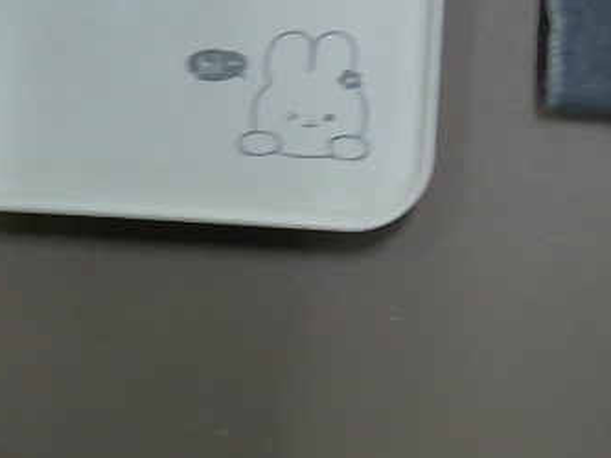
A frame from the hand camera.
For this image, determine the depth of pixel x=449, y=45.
40.1 cm
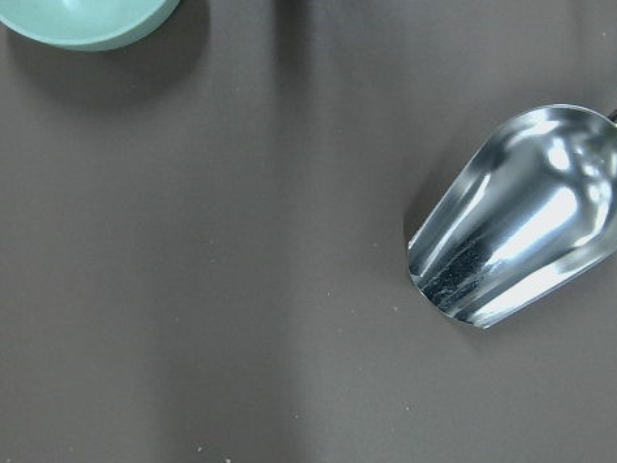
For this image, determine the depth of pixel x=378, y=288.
38.4 cm
